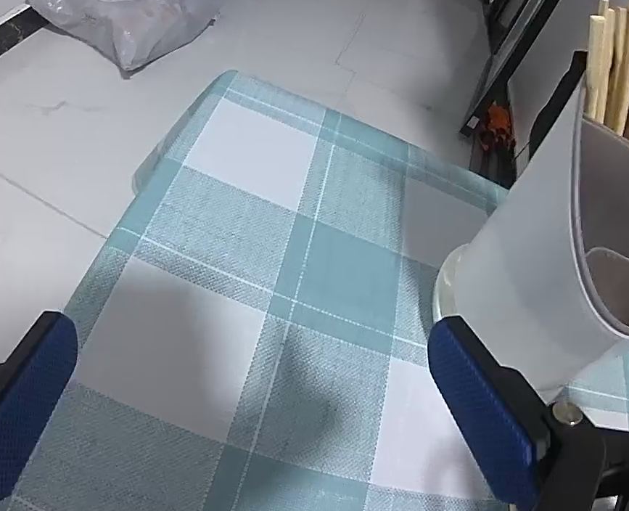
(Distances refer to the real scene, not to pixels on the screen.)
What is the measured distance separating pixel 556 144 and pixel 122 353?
0.711ft

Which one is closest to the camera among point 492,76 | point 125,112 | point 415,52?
point 125,112

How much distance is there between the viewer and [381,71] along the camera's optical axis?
1.235 metres

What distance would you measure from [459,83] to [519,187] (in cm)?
133.7

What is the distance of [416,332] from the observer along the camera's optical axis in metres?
0.257

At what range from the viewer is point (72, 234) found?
2.139ft

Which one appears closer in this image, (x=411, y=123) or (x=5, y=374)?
(x=5, y=374)

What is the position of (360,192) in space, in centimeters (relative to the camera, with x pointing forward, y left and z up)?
(30.2, -3.2, 4.2)

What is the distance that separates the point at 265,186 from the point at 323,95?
0.875m

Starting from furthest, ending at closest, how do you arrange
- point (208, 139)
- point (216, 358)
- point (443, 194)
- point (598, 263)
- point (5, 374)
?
point (443, 194)
point (208, 139)
point (216, 358)
point (598, 263)
point (5, 374)

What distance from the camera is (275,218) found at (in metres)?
0.264

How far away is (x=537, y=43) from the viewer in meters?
1.135

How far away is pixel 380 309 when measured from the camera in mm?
256

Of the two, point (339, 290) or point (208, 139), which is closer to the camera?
point (339, 290)

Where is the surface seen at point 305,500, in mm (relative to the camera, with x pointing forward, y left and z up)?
(184, 0, -113)

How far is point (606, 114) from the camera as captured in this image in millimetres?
184

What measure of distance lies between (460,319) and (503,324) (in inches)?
4.47

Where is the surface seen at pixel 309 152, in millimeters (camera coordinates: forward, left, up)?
(305, 3, 71)

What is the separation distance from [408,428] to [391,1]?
180.1 centimetres

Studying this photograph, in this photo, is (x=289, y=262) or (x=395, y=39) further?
(x=395, y=39)

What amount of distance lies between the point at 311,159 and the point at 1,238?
1.909 feet

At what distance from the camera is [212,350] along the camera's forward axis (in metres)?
0.208

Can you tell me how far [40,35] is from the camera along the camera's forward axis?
2.819ft
